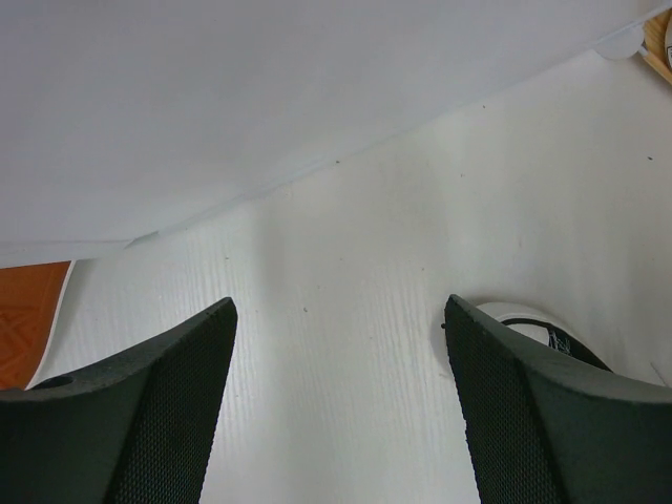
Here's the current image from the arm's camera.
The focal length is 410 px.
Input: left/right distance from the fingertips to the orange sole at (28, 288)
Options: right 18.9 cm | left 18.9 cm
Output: left 18.9 cm
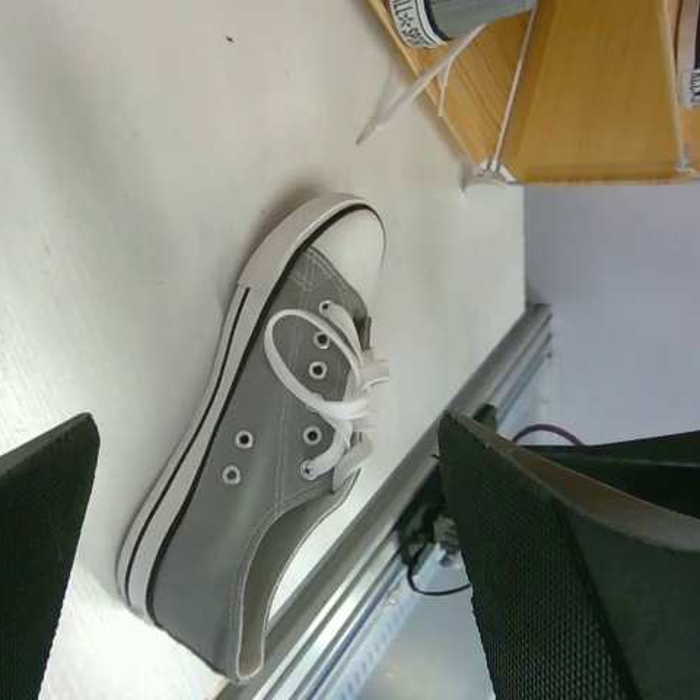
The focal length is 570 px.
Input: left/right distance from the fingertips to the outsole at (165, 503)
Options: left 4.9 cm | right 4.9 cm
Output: left 4.9 cm
